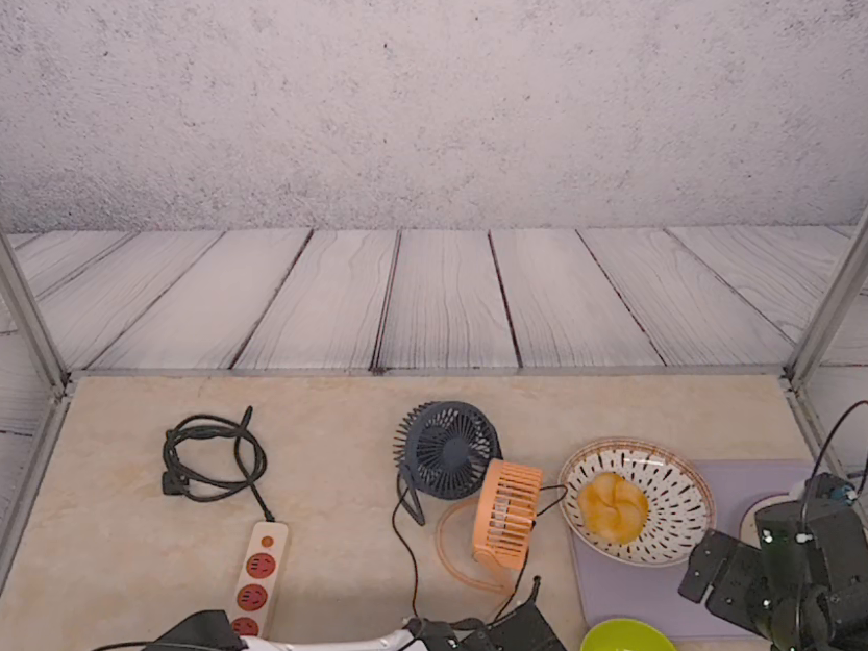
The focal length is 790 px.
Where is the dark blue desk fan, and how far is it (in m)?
(444, 449), 1.019 m
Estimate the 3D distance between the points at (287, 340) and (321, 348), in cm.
5.6
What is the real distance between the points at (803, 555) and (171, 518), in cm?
77.9
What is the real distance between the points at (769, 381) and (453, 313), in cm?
51.0
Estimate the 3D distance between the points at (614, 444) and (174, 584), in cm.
62.1
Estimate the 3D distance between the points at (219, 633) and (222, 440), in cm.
66.9
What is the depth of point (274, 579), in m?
0.969
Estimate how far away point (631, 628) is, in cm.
90.2
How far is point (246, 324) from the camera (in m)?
1.204
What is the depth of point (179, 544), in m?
1.046
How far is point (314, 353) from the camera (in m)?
1.246
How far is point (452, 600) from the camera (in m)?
0.997
